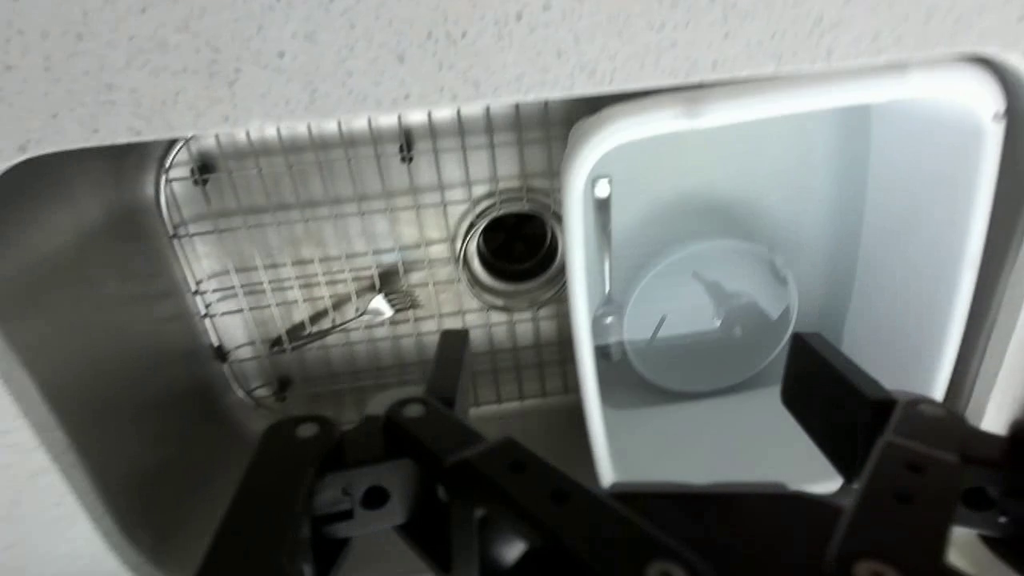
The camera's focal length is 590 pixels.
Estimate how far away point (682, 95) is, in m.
0.372
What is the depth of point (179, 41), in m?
0.296
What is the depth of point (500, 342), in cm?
68.3
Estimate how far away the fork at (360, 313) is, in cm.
65.1
